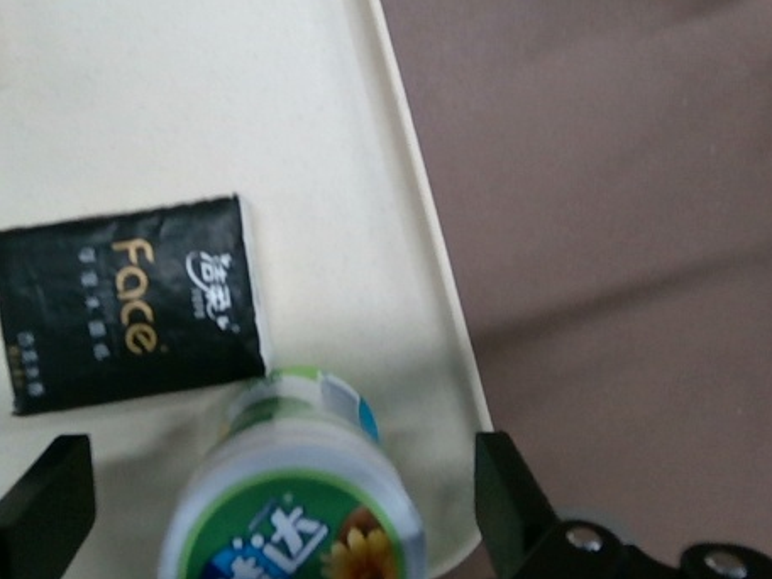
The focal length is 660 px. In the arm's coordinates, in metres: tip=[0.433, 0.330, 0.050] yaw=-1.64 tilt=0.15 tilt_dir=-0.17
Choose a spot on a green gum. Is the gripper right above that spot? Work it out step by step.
Green gum: at (295, 532)
Spot straight below the gripper: (289, 440)
Gap right in the image ≈ 0.002 m
Gap up in the image ≈ -0.011 m
Image right, in the arm's axes = (cos(yaw), sin(yaw)) = (cos(-1.64), sin(-1.64)) = (-0.069, -0.998)
Image up, in the arm's axes = (-sin(yaw), cos(yaw)) = (0.998, -0.069)
Move = gap right * image right + gap up * image up = 0.002 * (-0.069, -0.998) + (-0.011) * (0.998, -0.069) = (-0.011, -0.001) m
New position = tip + move = (0.433, 0.330) + (-0.011, -0.001) = (0.422, 0.329) m
Distance to move = sqrt((-0.011)^2 + (-0.001)^2) = 0.011 m
Lined up (within 0.02 m)? 0.011 < 0.02, so yes
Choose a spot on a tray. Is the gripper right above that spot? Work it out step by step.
Tray: at (121, 44)
Spot straight below the gripper: (289, 440)
Gap right in the image ≈ -0.056 m
Gap up in the image ≈ 0.111 m
Image right, in the arm's axes = (cos(yaw), sin(yaw)) = (cos(-1.64), sin(-1.64)) = (-0.069, -0.998)
Image up, in the arm's axes = (-sin(yaw), cos(yaw)) = (0.998, -0.069)
Move = gap right * image right + gap up * image up = -0.056 * (-0.069, -0.998) + 0.111 * (0.998, -0.069) = (0.115, 0.048) m
New position = tip + move = (0.433, 0.330) + (0.115, 0.048) = (0.548, 0.378) m
Distance to move = sqrt(0.115^2 + 0.048^2) = 0.125 m
Lined up (within 0.02 m)? 0.125 >= 0.02, so no
